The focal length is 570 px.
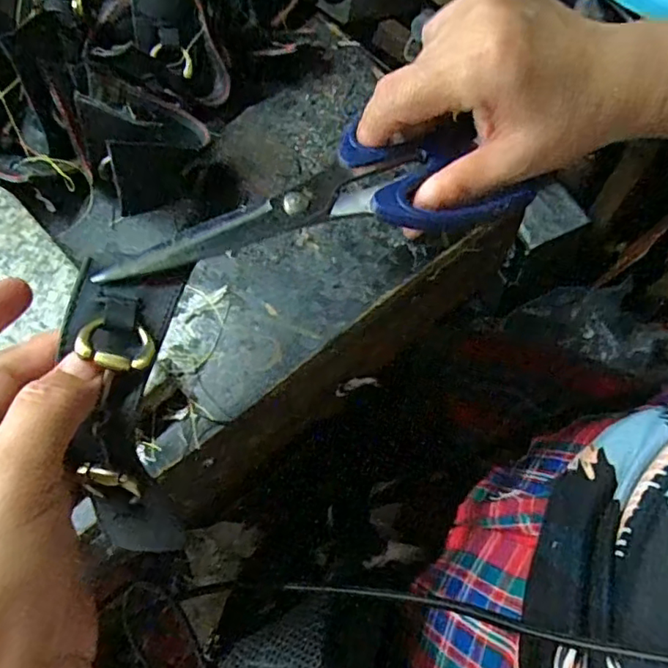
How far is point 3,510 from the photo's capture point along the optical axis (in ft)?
0.49

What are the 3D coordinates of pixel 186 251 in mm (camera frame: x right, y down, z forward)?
(-57, -32, 221)

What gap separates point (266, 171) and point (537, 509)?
24.6cm

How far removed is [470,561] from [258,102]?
0.31 metres

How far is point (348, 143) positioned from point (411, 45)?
99.1 cm

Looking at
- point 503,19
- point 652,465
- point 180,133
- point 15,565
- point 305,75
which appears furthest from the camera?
point 305,75

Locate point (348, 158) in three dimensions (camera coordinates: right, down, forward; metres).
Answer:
(0.006, -0.077, 0.252)

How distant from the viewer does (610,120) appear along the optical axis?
0.24 metres

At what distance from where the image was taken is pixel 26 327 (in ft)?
0.90

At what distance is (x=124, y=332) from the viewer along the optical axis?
8.02 inches

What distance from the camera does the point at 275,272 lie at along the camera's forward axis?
30.3 cm

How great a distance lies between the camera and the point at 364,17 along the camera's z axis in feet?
3.79

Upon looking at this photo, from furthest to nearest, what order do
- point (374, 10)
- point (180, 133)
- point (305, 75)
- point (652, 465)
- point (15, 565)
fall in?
point (374, 10)
point (305, 75)
point (180, 133)
point (652, 465)
point (15, 565)

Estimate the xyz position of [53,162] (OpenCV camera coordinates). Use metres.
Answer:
(-0.158, -0.096, 0.322)

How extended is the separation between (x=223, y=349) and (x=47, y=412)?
11.9 centimetres

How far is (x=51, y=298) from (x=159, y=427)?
86 millimetres

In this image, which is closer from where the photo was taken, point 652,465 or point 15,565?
point 15,565

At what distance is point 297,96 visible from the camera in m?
0.36

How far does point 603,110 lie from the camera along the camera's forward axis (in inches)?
9.33

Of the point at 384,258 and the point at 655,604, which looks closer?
the point at 655,604

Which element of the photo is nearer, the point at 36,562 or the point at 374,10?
the point at 36,562

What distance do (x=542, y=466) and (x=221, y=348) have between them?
0.675 feet

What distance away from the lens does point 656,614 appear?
8.84 inches
